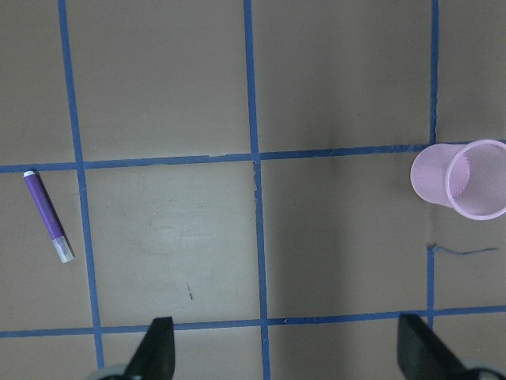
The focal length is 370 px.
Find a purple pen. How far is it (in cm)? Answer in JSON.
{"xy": [32, 180], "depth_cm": 49.8}
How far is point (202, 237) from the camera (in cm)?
51.4
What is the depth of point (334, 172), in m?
0.50
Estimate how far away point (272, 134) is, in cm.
49.7
